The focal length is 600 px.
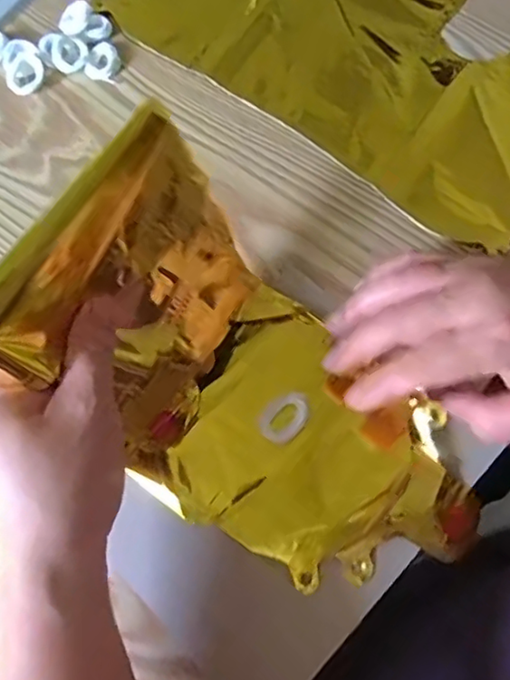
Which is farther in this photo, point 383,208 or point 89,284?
point 383,208

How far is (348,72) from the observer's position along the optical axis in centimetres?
41.8

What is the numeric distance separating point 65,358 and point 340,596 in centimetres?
18.0

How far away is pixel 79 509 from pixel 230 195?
23.1 cm

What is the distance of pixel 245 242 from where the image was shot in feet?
1.253

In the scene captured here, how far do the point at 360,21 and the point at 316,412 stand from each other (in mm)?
294

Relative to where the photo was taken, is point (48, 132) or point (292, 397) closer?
point (292, 397)

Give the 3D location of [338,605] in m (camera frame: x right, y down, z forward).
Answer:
(0.042, 0.134, 0.307)

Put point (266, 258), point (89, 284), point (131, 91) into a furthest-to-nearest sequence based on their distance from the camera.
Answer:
point (131, 91) > point (266, 258) > point (89, 284)

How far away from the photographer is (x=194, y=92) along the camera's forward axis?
424 mm

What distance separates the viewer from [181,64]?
16.96 inches

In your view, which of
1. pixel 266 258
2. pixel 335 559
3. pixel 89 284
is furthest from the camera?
pixel 266 258

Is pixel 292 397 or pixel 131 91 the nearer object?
pixel 292 397

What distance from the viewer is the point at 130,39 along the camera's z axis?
43.9cm

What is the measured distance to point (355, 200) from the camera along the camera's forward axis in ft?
1.278

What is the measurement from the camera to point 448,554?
31.4 centimetres

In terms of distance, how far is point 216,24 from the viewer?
441 mm

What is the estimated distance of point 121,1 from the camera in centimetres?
44.9

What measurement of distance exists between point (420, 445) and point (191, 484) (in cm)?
12.5

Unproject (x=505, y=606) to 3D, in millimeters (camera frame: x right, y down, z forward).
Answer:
(145, 154, 353)

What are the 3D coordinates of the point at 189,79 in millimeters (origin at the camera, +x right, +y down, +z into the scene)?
(-46, -187, 426)
